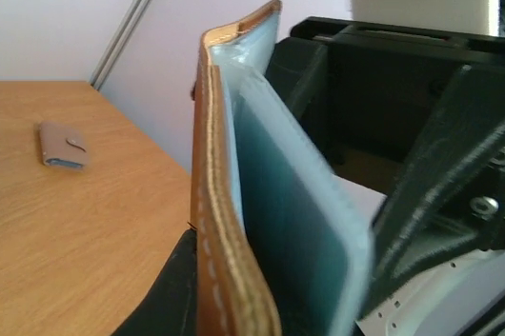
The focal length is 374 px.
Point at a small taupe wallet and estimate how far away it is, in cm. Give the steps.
Position in the image: (62, 147)
Endpoints: (40, 144), (86, 144)
Size in pixels = 86 - 40 = 46 px
Physical size: about 8.1 cm
Depth = focal length * physical size / size in pixels = 374 * 8.1 / 46 = 65.9 cm
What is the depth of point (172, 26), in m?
0.909
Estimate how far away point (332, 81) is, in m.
0.154
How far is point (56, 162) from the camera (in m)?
0.620
